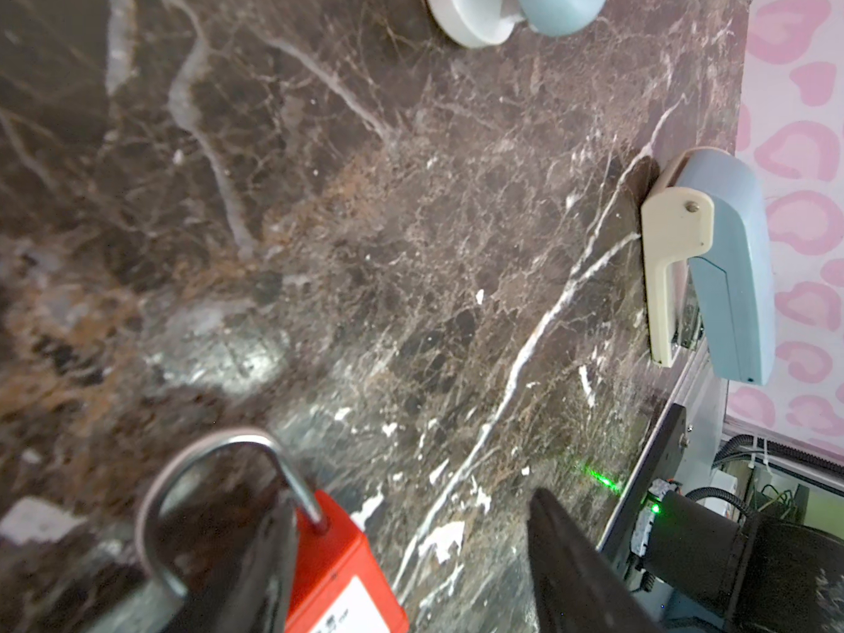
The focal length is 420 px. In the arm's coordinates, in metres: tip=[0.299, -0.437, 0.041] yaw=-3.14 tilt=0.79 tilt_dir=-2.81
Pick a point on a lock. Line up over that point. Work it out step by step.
Lock: pixel (343, 610)
Going straight down, the gripper lands at: (328, 451)
Error right in the image: about -0.009 m, after correcting for the viewing angle (in raw pixels, the point is right of the landing spot)
Error up in the image: about -0.026 m
Image right, in the arm's axes = (cos(yaw), sin(yaw)) = (cos(-3.14), sin(-3.14)) = (-1.000, -0.002)
Image up, in the arm's axes = (-sin(yaw), cos(yaw)) = (0.002, -1.000)
Move = error right * image right + error up * image up = -0.009 * (-1.000, -0.002) + (-0.026) * (0.002, -1.000) = (0.009, 0.026) m
Goal = tip + move = (0.299, -0.437) + (0.009, 0.026) = (0.308, -0.411) m
Length of the move = sqrt(0.009^2 + 0.026^2) = 0.028 m
Lined up before moving (within 0.02 m)? 0.028 >= 0.02, so no
